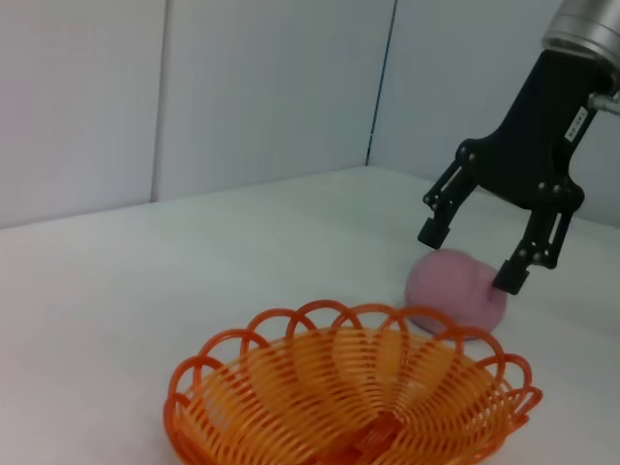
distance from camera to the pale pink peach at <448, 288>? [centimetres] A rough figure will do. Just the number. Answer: 45
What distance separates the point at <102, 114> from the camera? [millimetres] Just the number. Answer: 544
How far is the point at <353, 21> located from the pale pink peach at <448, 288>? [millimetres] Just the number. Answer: 465
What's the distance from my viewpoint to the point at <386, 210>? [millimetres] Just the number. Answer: 750
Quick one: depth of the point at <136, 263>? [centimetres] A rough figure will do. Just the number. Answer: 49
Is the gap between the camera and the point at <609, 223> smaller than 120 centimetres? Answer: yes
